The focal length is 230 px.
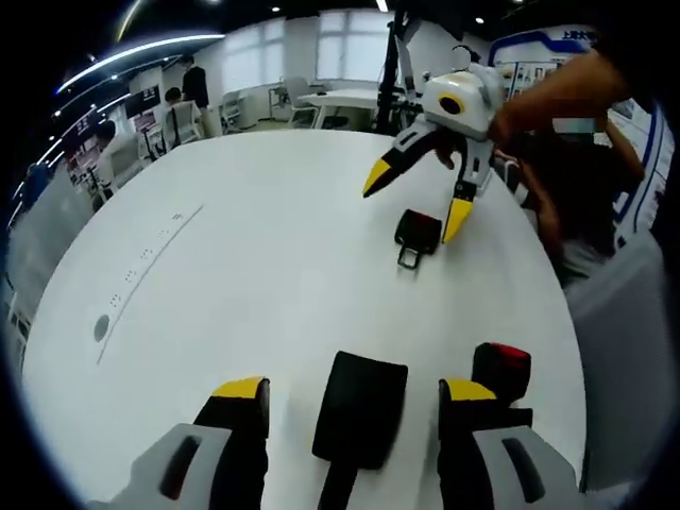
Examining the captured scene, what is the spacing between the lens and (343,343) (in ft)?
0.576

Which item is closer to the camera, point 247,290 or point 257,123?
point 247,290

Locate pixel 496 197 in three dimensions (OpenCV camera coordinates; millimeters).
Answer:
(296, -148, 365)

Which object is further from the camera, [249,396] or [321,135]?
[321,135]

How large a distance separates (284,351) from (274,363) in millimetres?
13

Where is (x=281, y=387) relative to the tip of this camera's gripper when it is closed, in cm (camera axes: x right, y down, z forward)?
(-5.6, 3.0, 3.3)

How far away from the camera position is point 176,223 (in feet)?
0.889

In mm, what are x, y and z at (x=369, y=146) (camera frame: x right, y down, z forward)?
(45, -293, 470)

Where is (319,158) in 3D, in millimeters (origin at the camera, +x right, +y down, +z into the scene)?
(-61, -224, 407)

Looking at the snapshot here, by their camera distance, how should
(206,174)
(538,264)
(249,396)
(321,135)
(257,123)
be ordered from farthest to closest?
(257,123) > (321,135) > (206,174) > (538,264) > (249,396)

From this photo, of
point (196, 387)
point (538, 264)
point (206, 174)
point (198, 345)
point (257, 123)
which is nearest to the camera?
point (196, 387)

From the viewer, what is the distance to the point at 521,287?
22.0 centimetres

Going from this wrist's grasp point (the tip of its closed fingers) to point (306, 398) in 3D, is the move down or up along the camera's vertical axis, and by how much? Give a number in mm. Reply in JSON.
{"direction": "down", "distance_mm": 36}

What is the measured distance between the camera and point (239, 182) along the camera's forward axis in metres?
0.344

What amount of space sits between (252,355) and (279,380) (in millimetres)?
32

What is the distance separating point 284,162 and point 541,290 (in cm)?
49.1

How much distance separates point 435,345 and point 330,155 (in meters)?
0.402

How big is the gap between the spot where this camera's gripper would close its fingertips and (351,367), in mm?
20

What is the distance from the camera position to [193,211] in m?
0.288

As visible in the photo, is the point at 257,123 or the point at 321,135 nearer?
the point at 321,135

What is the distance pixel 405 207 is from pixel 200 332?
0.295m

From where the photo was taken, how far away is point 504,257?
25.2 cm

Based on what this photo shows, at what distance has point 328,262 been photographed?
0.753ft

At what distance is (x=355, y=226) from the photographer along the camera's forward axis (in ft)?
0.883

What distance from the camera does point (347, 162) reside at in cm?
39.7

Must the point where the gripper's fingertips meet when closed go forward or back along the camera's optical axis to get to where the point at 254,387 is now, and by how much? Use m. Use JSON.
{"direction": "back", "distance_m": 0.028}

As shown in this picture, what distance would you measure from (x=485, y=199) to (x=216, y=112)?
11.782ft
